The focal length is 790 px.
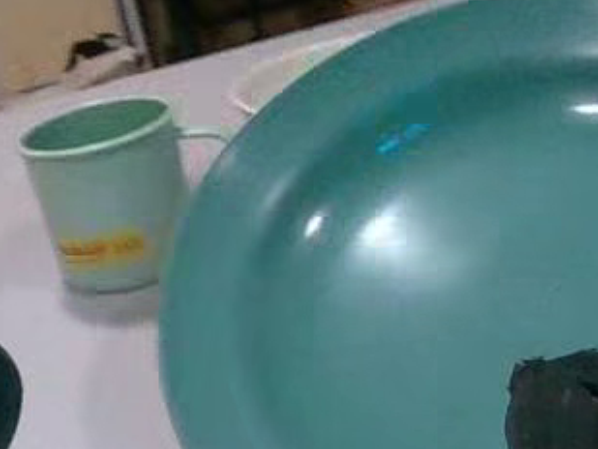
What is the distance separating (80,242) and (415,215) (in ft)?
0.557

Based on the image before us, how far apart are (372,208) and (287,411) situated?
80mm

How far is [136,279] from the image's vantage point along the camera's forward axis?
37.3 centimetres

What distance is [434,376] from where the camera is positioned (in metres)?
0.233

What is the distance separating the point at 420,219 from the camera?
0.881 ft

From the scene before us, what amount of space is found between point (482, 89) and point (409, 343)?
0.091m

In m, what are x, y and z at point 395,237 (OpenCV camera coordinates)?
(0.031, 0.005, 0.267)

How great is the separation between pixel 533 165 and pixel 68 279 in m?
0.225

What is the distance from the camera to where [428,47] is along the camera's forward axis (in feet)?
0.919

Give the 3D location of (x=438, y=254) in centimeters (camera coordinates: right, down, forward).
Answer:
(4.4, 1.0, 26.1)

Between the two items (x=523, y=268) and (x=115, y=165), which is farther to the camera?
(x=115, y=165)

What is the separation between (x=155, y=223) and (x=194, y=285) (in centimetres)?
13.2

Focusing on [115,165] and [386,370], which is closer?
[386,370]

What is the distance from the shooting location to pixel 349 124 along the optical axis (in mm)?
275

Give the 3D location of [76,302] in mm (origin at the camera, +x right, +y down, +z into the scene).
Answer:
(-108, 38, 372)

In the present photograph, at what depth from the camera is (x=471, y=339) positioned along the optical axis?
0.240 metres

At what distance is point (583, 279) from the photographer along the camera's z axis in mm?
246

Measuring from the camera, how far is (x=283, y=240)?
0.854ft

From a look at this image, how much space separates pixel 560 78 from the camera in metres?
0.272

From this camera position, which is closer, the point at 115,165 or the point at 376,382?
the point at 376,382

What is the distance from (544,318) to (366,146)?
0.081 metres
